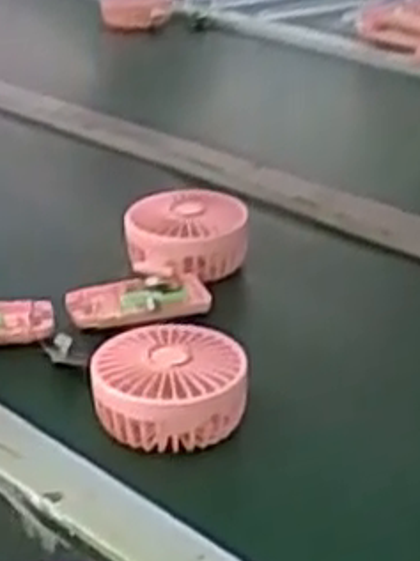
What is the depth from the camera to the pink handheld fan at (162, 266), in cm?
81.1
